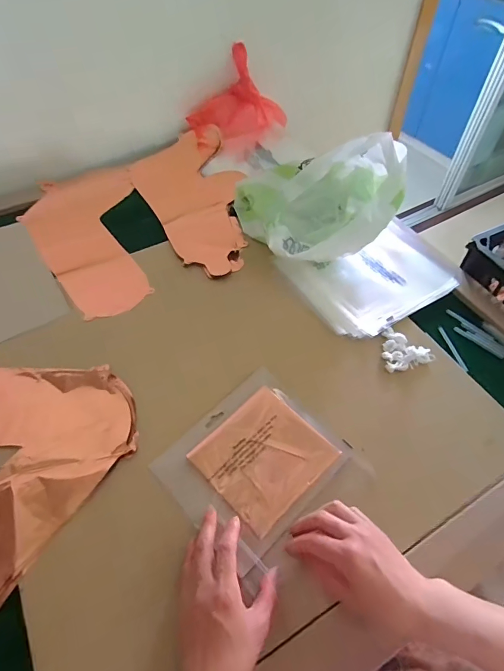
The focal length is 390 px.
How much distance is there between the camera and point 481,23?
75.24 inches

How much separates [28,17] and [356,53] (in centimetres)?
93.5

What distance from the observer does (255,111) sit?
0.894 m

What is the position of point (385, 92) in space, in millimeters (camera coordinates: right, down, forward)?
(426, -775, 1245)

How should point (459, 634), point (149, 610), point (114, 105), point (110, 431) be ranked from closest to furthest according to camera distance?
point (459, 634), point (149, 610), point (110, 431), point (114, 105)

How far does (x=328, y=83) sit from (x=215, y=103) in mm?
594

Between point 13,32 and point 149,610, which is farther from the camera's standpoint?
point 13,32

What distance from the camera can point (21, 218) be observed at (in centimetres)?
74.0

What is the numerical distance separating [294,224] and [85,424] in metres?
0.496

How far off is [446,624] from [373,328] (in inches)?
14.22

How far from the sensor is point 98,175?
0.844 meters

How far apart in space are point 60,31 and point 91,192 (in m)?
0.282

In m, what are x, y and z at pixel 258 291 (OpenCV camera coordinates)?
(0.010, -0.071, 0.628)

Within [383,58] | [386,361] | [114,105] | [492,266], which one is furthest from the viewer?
[383,58]

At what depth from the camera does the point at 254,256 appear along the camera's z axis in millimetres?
684

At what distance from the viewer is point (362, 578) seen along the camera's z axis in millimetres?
351

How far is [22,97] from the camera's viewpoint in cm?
73.1

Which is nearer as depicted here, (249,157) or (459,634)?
(459,634)

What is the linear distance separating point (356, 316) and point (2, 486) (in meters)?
0.517

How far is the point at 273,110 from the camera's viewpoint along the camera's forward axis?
93.6cm

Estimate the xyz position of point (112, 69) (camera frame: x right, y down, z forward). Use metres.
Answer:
(-0.280, -0.535, 0.783)

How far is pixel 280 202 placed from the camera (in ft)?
2.045

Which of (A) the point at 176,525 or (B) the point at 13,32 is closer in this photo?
(A) the point at 176,525
